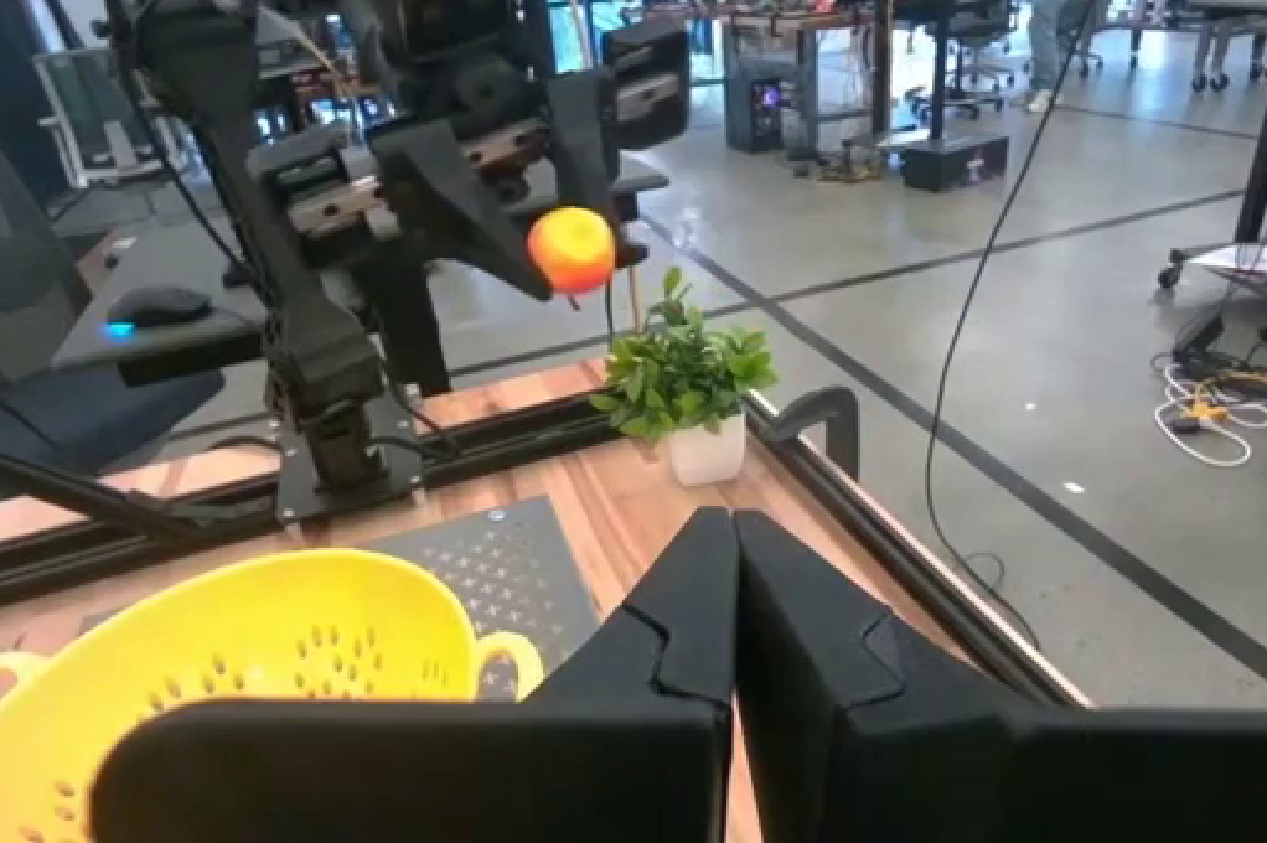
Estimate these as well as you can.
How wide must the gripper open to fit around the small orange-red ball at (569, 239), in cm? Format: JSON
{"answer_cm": 2.8}
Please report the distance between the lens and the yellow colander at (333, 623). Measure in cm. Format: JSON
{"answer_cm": 30.3}
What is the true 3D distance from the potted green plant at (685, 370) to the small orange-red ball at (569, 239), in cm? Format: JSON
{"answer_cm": 35.6}
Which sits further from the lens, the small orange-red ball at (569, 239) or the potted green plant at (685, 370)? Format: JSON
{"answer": "potted green plant"}
